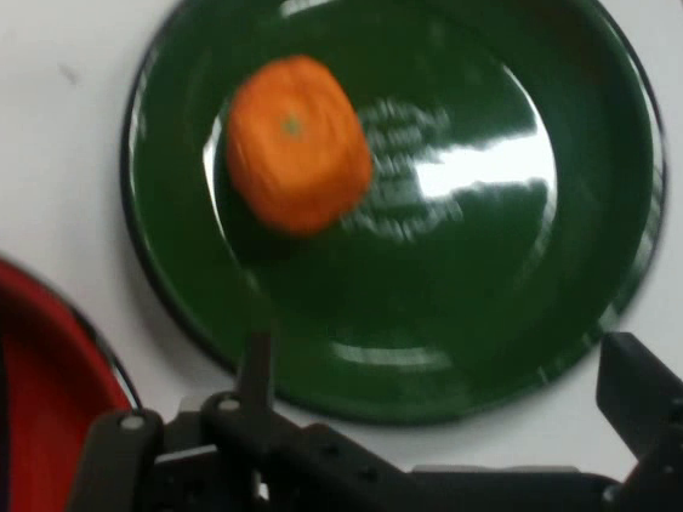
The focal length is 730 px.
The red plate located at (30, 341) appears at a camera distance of two hundred ninety-three millimetres.
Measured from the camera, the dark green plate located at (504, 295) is three hundred thirteen millimetres away.
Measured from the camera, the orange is two hundred eighty-five millimetres away.
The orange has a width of fifty-seven millimetres.
